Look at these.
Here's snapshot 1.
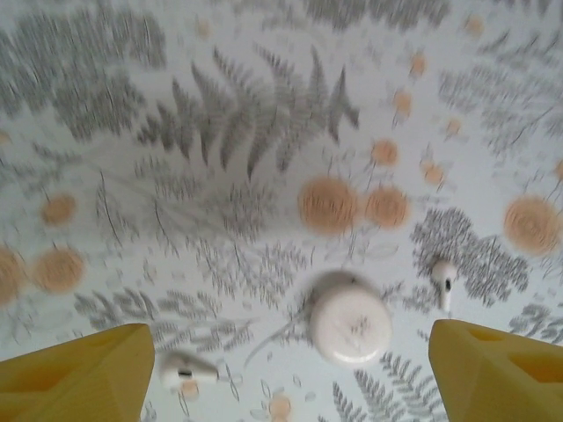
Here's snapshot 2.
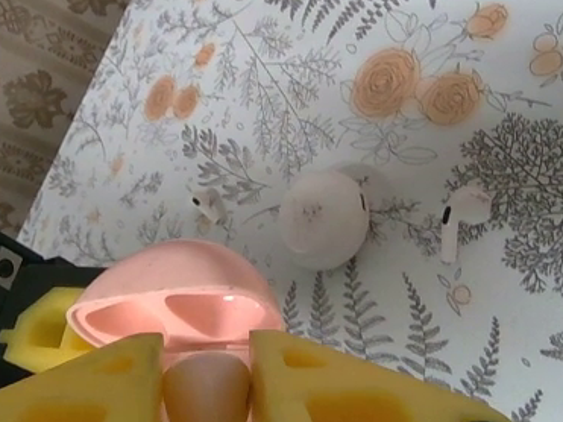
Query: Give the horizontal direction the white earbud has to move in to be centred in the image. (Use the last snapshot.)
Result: left
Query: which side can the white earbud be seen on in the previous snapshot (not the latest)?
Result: left
